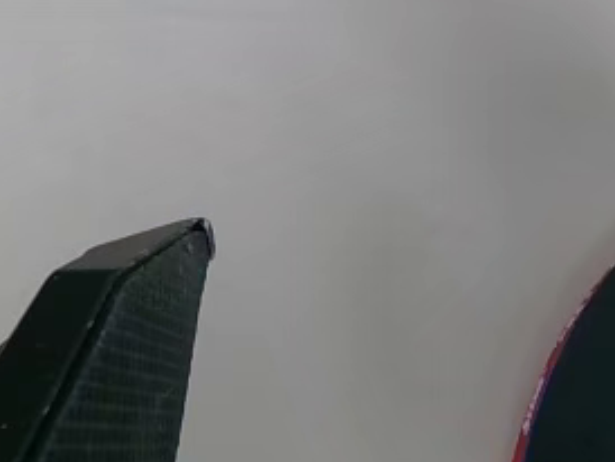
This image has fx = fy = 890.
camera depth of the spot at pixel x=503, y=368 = 21.7 cm.
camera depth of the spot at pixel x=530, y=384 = 21.7 cm.
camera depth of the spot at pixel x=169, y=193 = 21.4 cm.
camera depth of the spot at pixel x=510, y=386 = 21.6 cm.
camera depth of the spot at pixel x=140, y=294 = 8.3 cm.
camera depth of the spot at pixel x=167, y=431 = 9.2 cm.
